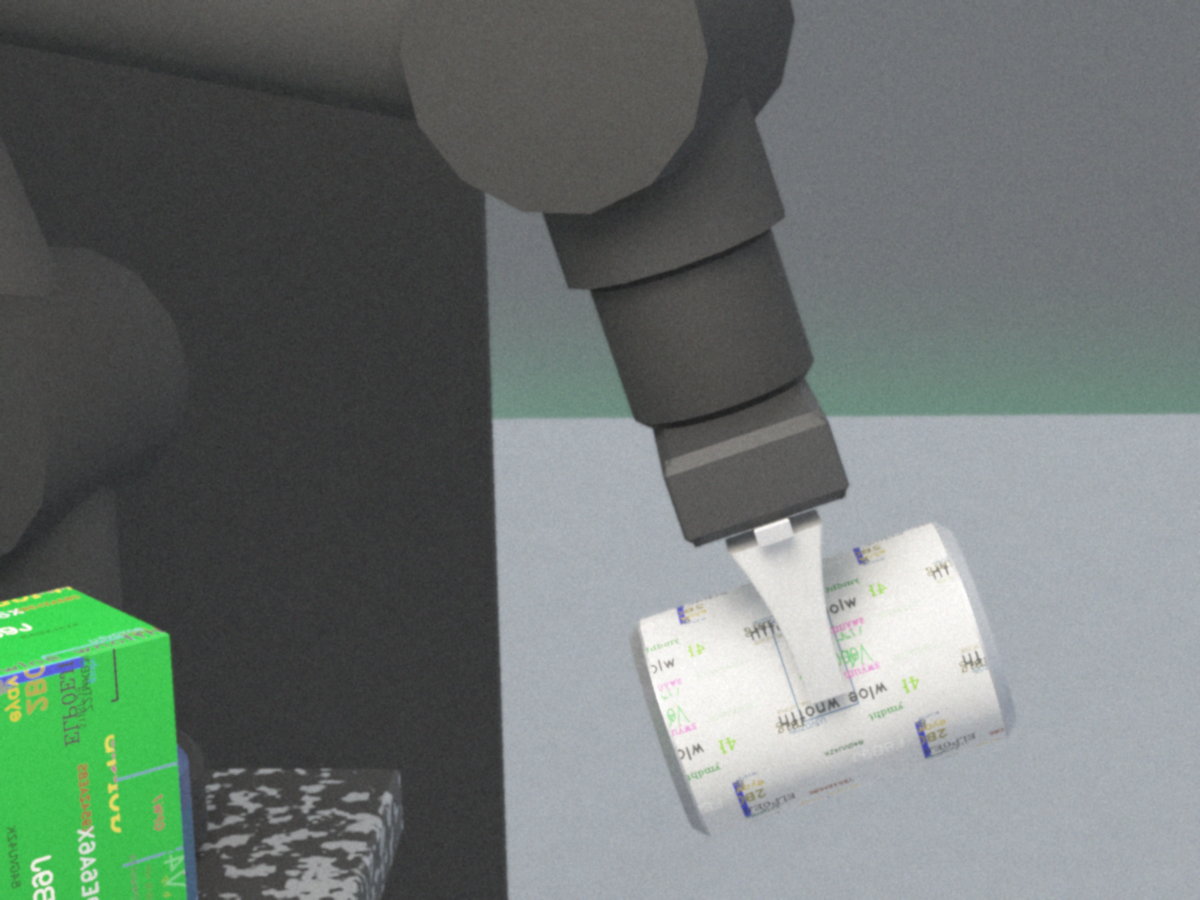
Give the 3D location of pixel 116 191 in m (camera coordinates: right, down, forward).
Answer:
(-0.236, -0.126, 1.295)

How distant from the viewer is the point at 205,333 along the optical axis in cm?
131.1

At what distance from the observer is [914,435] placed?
524.7 centimetres

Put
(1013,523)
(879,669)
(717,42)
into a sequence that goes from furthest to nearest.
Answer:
(1013,523) > (879,669) > (717,42)

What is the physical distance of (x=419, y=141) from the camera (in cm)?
128.0

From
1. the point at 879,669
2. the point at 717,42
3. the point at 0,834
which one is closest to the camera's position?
the point at 0,834

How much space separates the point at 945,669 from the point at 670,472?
0.377ft

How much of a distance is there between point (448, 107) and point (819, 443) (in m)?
0.15

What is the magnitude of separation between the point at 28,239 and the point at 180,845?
263mm

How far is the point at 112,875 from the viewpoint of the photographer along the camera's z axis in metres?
0.73

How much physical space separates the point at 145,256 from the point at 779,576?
0.59 m

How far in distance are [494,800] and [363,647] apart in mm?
105

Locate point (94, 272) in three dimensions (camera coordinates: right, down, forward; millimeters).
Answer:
(-181, -64, 950)

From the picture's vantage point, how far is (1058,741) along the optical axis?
11.943 ft

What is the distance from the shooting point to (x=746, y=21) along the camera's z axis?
800 mm

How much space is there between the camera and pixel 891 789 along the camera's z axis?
11.441ft

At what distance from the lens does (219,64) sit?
841mm

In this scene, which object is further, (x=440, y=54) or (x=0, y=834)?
(x=440, y=54)

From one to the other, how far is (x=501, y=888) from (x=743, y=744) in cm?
57.4

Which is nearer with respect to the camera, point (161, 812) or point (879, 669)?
point (161, 812)

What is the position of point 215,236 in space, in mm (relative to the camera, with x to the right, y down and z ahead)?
(-188, -105, 1298)

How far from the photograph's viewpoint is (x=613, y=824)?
3.39 meters
